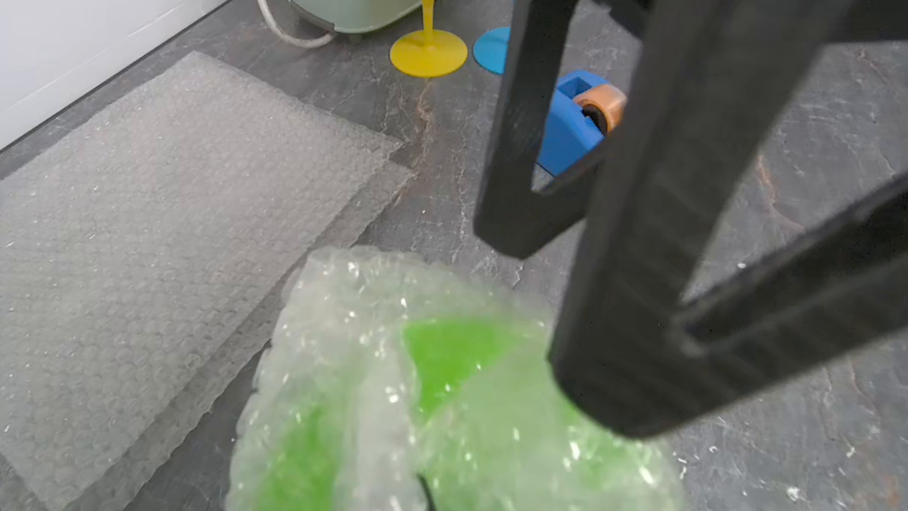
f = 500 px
To grab the spare sheets, should the gripper head left or right in the camera's view?
Answer:
Left.
For the spare sheets to come early in a sideways sweep across the picture, which side should the sweep start on, left or right?
Answer:
Left.
